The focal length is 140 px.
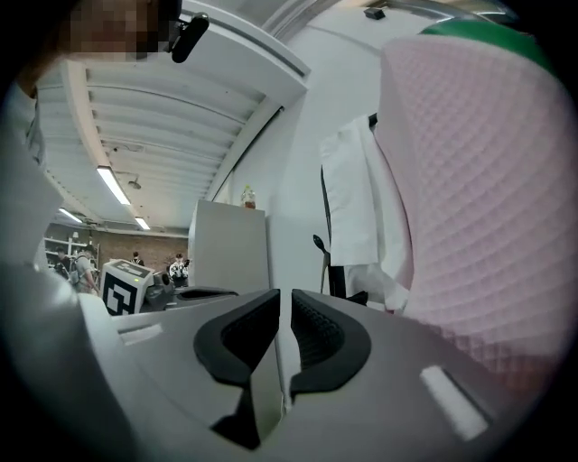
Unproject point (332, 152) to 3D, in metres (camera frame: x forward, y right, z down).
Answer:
(0.276, 0.095, -0.172)

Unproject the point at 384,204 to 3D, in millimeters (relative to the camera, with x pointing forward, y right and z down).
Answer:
(159, 124, -32)

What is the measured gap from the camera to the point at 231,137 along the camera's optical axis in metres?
1.31

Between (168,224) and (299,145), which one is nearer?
(299,145)

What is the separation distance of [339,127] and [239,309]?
0.72 m

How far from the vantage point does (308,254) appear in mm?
596

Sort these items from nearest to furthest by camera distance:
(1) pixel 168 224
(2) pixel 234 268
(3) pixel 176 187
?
1. (2) pixel 234 268
2. (3) pixel 176 187
3. (1) pixel 168 224

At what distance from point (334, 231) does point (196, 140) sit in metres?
1.84

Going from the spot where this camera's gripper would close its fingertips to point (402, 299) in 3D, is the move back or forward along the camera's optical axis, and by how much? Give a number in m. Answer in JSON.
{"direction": "forward", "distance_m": 0.033}

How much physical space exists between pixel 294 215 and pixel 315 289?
364 millimetres

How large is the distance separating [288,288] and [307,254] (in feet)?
0.73

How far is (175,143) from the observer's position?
1.16m

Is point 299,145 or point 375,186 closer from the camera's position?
point 375,186

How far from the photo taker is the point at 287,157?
0.78 m

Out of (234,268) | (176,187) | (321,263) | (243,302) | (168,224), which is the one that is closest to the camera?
(243,302)

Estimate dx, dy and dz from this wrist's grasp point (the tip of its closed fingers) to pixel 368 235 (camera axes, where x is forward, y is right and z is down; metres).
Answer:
(0.076, 0.121, -0.042)

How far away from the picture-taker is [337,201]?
0.24 meters

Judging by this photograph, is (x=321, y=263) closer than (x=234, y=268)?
Yes

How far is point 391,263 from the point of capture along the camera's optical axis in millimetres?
136

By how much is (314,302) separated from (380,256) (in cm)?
13.1

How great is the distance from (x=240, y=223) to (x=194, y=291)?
1.848 ft

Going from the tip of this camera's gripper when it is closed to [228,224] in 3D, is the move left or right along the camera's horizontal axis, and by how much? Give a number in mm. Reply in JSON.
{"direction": "left", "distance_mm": 317}

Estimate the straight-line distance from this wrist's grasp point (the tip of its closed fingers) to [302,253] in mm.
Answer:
524

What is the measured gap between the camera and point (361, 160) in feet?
0.67

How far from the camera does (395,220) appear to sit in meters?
0.14

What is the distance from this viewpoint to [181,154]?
1.36 meters

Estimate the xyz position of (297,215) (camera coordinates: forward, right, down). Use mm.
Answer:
(669, 35, -66)
